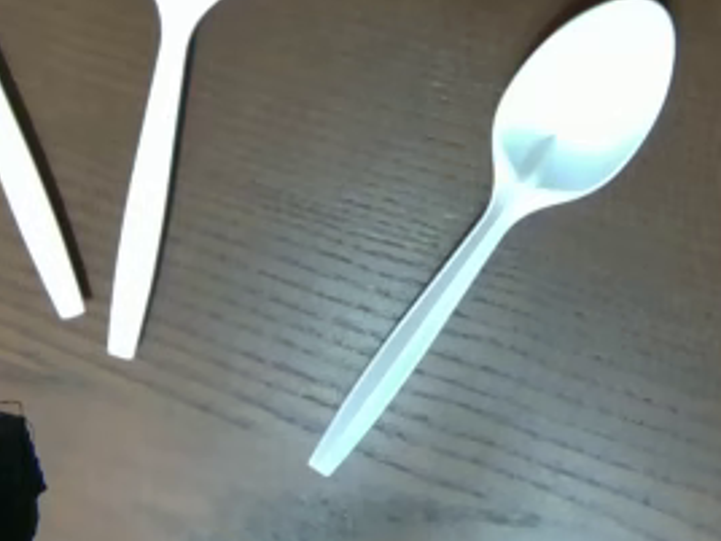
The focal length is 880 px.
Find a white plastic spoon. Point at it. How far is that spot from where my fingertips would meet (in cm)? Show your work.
Where the fingertips would meet: at (427, 462), depth ≈ 9.5 cm
White plastic spoon: at (585, 95), depth ≈ 22.8 cm
Ahead = object depth − fingertip depth = 22.8 − 9.5 = 13.3 cm
Right of the fingertips ≈ 4.0 cm
Down from the fingertips ≈ -4.9 cm
Distance = √(ahead² + right² + down²) = √(13.3² + 4.0² + (-4.9)²) = 14.7 cm
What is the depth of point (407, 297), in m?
0.254
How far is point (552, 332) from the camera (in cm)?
25.2
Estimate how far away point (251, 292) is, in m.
0.259
